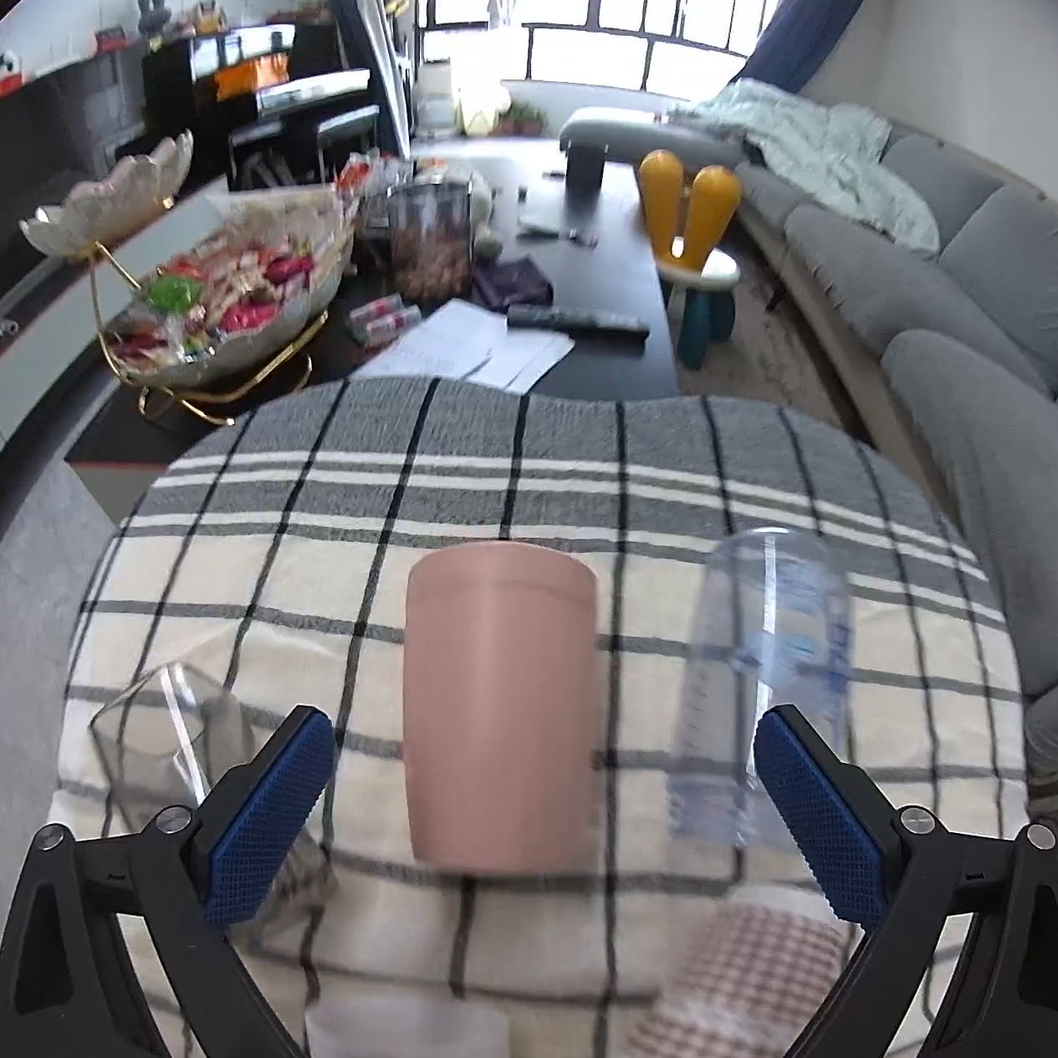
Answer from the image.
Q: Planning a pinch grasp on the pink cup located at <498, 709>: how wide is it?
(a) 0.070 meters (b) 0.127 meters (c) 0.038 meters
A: (a) 0.070 meters
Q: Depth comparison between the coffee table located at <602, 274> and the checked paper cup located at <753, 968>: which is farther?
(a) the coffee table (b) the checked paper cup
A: (a) the coffee table
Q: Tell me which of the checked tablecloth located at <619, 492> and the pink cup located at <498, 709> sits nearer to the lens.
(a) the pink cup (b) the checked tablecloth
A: (a) the pink cup
